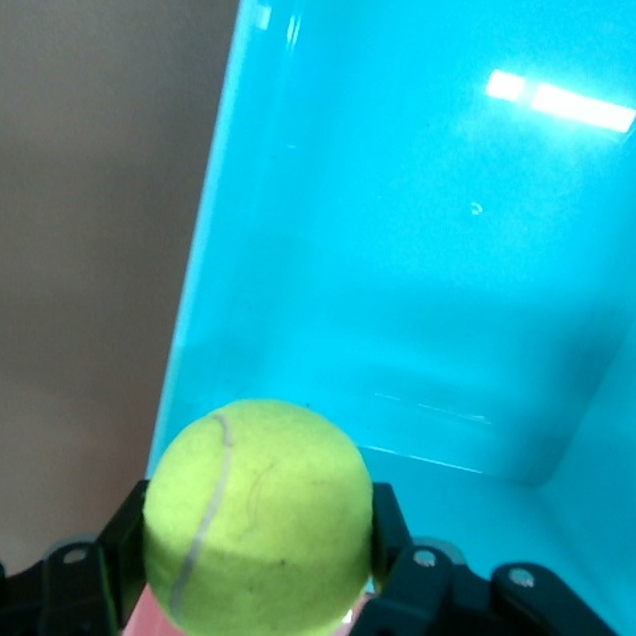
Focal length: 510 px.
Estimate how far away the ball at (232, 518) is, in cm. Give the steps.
Actual size ≈ 5.9 cm
Endpoints: (145, 518), (371, 518)
Size in the image = 371 - 145 = 226 px
Distance from the camera = focal length · actual size / size in the image = 510 · 5.9 / 226 = 13.3 cm
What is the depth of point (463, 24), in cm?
24.0
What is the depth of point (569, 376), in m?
0.30
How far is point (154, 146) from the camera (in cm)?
25.8
